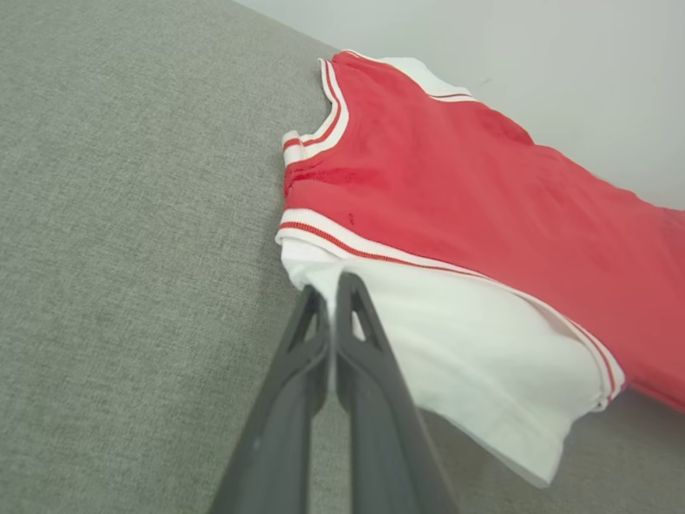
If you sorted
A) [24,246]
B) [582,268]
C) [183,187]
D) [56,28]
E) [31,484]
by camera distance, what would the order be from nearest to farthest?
[31,484] < [24,246] < [183,187] < [56,28] < [582,268]

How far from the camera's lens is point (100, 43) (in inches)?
10.09

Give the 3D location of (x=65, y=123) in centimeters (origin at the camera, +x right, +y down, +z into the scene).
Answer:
(-13.8, -6.7, 20.5)

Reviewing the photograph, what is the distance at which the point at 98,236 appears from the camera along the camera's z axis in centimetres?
17.8

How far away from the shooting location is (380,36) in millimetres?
612

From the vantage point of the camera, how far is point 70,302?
0.519 ft

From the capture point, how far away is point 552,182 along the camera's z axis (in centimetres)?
37.7

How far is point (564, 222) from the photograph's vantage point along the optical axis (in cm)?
34.9

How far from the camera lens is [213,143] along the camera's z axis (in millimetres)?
236

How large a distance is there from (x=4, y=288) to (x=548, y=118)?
74.1 cm

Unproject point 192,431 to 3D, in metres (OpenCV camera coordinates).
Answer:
(-0.055, 0.065, 0.151)

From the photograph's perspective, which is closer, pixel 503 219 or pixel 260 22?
pixel 503 219

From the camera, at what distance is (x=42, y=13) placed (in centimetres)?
25.7

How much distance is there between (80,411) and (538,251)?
28.5cm

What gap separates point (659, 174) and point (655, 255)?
46.2cm

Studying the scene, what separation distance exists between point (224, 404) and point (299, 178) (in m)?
0.13

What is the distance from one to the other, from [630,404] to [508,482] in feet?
0.37

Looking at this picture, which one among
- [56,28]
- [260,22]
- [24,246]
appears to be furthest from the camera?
[260,22]

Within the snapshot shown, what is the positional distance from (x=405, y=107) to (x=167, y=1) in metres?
0.21

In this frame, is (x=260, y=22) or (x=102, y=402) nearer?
(x=102, y=402)

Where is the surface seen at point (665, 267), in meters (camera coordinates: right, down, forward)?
(0.292, 0.010, 0.382)

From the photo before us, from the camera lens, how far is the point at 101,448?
13.6 cm
